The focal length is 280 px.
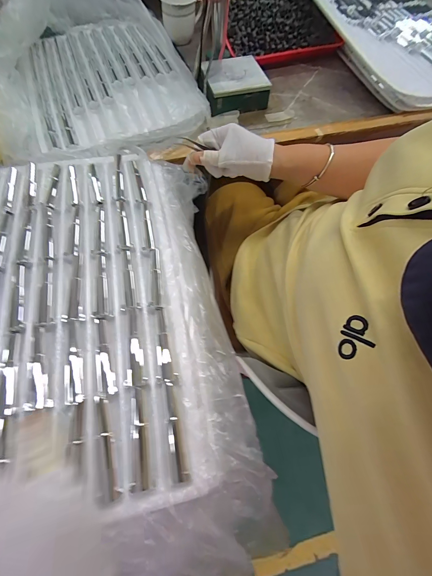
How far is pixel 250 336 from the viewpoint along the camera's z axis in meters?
0.43

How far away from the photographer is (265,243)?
1.516ft

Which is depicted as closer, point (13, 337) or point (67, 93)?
point (13, 337)

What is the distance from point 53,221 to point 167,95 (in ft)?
1.19

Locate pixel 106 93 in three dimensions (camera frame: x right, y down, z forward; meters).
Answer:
(-0.221, -0.390, 0.504)

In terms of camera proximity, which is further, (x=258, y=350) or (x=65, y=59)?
(x=65, y=59)

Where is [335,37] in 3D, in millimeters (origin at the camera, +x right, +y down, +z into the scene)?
(289, -609, 629)

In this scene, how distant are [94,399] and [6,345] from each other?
0.11m

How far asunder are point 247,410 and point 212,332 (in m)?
0.09

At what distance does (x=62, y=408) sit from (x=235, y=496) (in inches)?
6.83

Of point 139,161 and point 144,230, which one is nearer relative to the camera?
point 144,230

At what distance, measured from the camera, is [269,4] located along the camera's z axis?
61.6 centimetres

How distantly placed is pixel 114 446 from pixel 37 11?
33.46 inches

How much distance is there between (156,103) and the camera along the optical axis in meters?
0.50

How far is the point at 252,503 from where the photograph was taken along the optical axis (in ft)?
0.91

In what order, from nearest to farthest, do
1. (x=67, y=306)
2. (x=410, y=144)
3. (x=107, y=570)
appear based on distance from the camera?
(x=107, y=570) → (x=410, y=144) → (x=67, y=306)

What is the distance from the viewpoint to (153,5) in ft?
2.80

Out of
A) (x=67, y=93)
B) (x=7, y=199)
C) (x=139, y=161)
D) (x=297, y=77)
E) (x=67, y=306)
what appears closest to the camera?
(x=67, y=306)

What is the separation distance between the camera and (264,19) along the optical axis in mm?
612

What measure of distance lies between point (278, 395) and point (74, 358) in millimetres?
210

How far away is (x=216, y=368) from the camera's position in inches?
12.68

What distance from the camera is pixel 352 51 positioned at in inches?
25.06

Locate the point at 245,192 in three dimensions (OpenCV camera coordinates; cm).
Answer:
(5.9, -20.1, 56.7)
